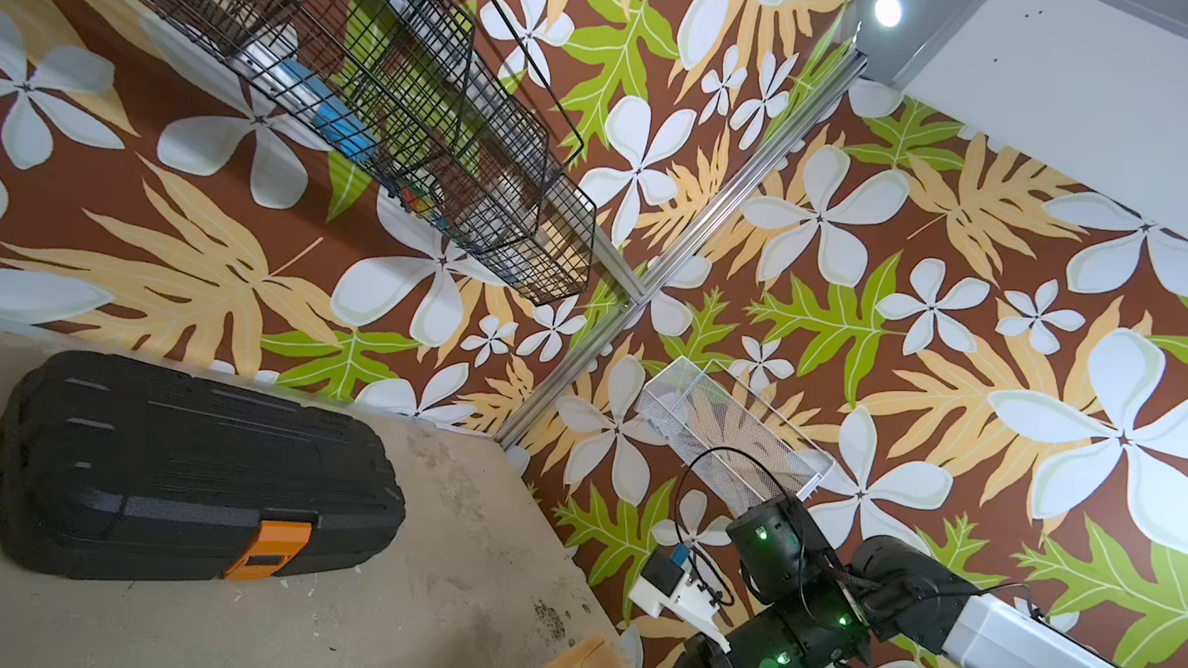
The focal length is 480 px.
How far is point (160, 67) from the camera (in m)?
0.34
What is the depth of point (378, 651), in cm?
40.0
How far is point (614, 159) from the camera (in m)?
0.66
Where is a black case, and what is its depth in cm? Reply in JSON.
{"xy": [148, 461], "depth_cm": 29.1}
